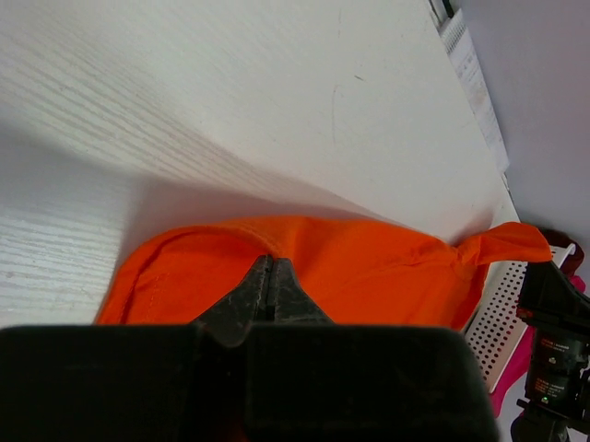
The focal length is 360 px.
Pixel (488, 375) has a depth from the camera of 64 centimetres.
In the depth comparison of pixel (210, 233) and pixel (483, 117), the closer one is pixel (210, 233).
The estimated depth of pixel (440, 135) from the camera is 36 centimetres.
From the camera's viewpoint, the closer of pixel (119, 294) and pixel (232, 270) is pixel (119, 294).
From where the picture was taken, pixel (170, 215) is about 19 centimetres away.
